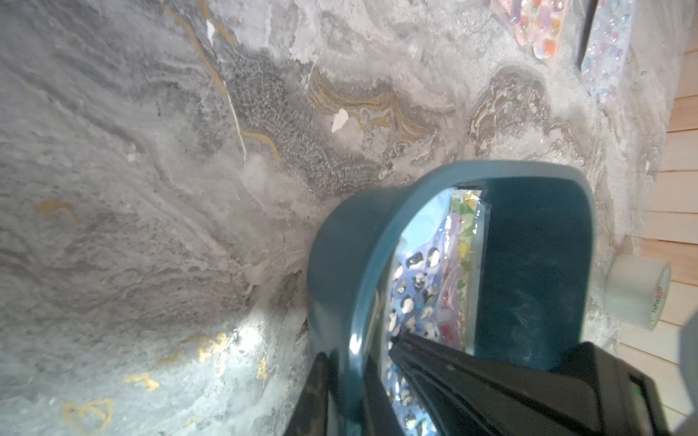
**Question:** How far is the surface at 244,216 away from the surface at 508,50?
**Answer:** 21.3 centimetres

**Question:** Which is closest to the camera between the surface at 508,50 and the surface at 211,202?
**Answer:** The surface at 211,202

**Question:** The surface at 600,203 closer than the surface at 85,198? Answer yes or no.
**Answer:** No

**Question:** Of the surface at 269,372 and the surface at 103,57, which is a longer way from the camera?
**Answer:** The surface at 269,372

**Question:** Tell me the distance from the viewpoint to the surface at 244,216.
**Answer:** 10.9 centimetres

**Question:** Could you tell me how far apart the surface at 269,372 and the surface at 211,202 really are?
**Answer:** 8.4 centimetres

